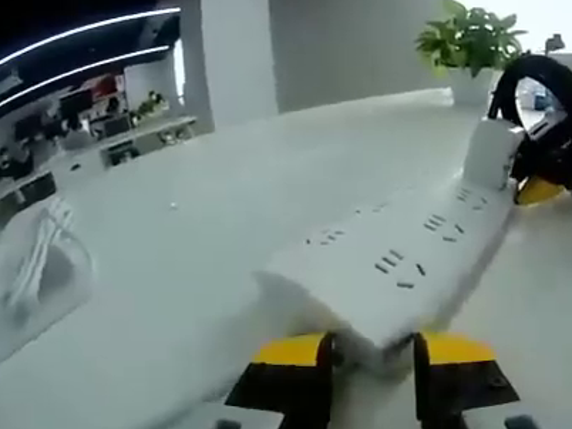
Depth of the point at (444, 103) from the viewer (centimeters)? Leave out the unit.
80.2
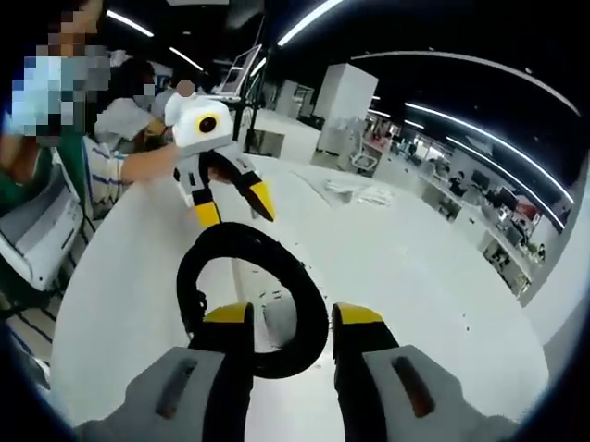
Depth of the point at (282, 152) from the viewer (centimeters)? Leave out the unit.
211.2
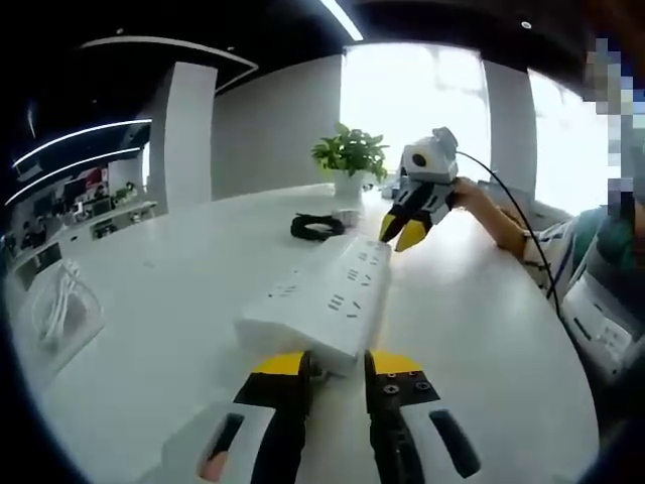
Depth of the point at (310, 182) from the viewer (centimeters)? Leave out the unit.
248.7
